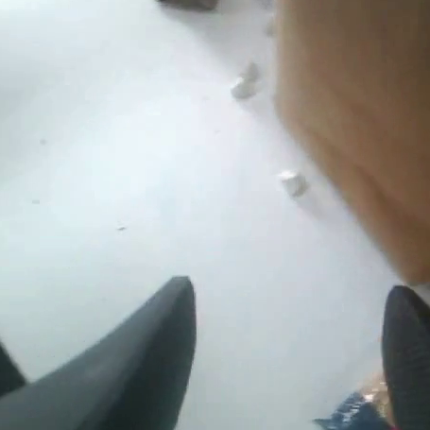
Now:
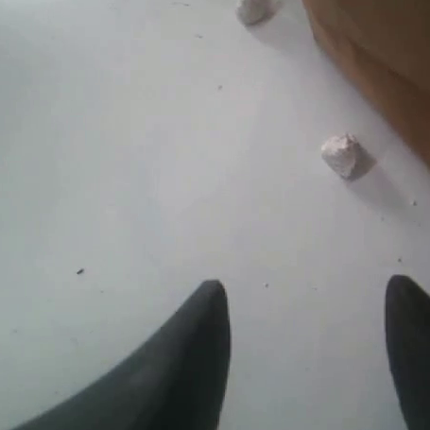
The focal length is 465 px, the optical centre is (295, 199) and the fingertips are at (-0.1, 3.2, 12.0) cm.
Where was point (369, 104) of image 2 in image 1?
[308, 155]
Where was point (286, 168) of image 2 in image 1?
[258, 186]
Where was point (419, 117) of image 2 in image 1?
[334, 163]
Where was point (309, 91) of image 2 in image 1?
[273, 143]
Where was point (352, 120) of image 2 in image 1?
[297, 163]
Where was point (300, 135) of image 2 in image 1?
[267, 168]
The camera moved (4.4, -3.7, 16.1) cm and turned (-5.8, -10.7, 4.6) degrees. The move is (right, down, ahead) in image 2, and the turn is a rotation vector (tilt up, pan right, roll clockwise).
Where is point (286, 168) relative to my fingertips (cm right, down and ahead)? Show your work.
Same point in image 1: (258, 186)
Lens distortion: small
With the camera's turn undone = (258, 186) rotated by (5.8, 10.7, -4.6) degrees = (342, 138)
Shift in x = 342 − 286 = 56 px
Pixels from centre = 342 − 295 = 47 px
Depth = (focal length × move right − pixels from centre × move ahead) / shift = (465 × 4.4 − 47 × 16.1) / 56 = (2046 − 756.7) / 56 = 1289.3 / 56 = 23.0 cm
Right of the camera = (x − centre x) × depth / focal length = (286 − 295) × 23.0 / 465 = -0.4 cm
Down from the camera = (y − centre y) × depth / focal length = (168 − 199) × 23.0 / 465 = -1.5 cm
Offset = (right, down, depth) − fingertips = (-0.4, -1.5, 23.0) − (-0.1, 3.2, 12.0) = (-0.3, -4.7, 11.0) cm
Is that point where the fingertips would close? no
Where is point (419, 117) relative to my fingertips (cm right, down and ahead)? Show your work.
Same point in image 1: (334, 163)
Lens distortion: small, but the point shifts too little to triangulate reliably
Estimated depth ≈ 22.2 cm
Right of the camera = (x − centre x) × depth / focal length = (419 − 295) × 22.2 / 465 = 5.9 cm
Down from the camera = (y − centre y) × depth / focal length = (117 − 199) × 22.2 / 465 = -3.9 cm
Offset = (right, down, depth) − fingertips = (5.9, -3.9, 22.2) − (-0.1, 3.2, 12.0) = (6.0, -7.1, 10.2) cm
Is that point where the fingertips would close? no
